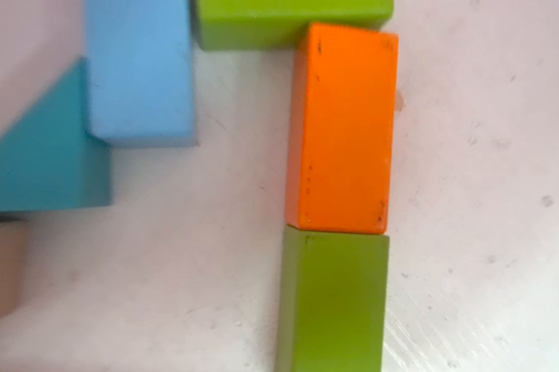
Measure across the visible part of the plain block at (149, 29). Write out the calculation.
Real size ≈ 2.9 cm
Opposite edges: (85, 33), (191, 28)
Size in pixels = √((191 - 85)² + (33 - 28)²) = 106 px
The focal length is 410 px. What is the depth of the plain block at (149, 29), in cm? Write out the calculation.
Distance = focal length · real size / size in pixels = 410 · 2.9 / 106 = 11.2 cm
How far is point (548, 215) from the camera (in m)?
0.17
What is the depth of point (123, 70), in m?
0.12
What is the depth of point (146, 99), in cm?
11.6
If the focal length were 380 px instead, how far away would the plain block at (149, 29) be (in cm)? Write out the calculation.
Distance = focal length · real size / size in pixels = 380 · 2.9 / 106 = 10.4 cm
